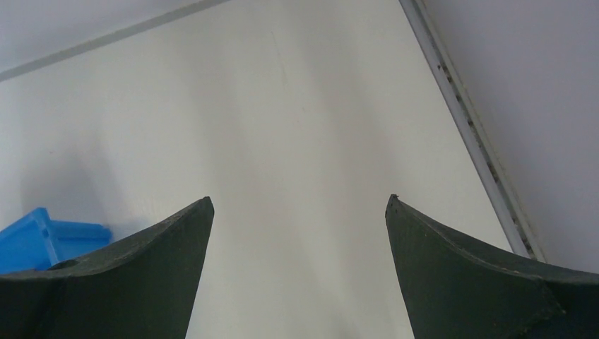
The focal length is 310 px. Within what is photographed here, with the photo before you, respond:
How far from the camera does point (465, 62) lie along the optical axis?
44.2 cm

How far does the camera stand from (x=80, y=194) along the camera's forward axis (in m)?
0.497

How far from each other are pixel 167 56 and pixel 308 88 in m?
0.261

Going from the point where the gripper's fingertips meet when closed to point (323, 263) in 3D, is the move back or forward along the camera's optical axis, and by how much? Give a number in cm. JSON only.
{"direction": "forward", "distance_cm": 28.8}

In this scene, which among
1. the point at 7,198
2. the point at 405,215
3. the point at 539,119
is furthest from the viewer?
the point at 7,198

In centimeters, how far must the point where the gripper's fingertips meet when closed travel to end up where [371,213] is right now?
31.5

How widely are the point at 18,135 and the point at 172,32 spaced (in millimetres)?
326

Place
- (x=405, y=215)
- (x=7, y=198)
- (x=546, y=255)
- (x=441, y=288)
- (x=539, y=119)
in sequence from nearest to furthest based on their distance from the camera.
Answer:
(x=441, y=288) → (x=405, y=215) → (x=539, y=119) → (x=546, y=255) → (x=7, y=198)

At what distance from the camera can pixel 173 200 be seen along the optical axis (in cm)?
47.9

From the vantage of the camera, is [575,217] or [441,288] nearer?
[441,288]

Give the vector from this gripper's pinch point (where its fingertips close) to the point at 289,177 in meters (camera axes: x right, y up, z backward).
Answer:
(-0.017, 0.005, -0.318)

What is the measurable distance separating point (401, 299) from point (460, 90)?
1.058ft

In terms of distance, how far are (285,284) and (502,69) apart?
405mm

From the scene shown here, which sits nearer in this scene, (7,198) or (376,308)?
(376,308)

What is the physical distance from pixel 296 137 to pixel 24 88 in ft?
1.678

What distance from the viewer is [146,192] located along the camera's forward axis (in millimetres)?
486

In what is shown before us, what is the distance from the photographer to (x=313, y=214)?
1.486 ft

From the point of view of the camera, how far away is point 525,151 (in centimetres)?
38.9

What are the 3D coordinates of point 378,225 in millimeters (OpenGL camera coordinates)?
(111, -81, -440)

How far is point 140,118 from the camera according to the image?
0.515m

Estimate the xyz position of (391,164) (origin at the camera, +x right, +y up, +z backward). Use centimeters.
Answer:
(13.4, 0.7, -45.5)

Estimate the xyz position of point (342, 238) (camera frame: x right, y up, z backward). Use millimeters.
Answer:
(58, -100, -441)

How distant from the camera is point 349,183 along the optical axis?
456 mm

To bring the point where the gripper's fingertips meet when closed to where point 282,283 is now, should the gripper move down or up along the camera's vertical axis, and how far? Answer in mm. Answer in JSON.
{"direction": "down", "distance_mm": 147}

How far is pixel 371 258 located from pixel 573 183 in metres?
0.250

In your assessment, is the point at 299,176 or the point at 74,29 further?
the point at 74,29

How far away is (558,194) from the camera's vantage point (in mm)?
362
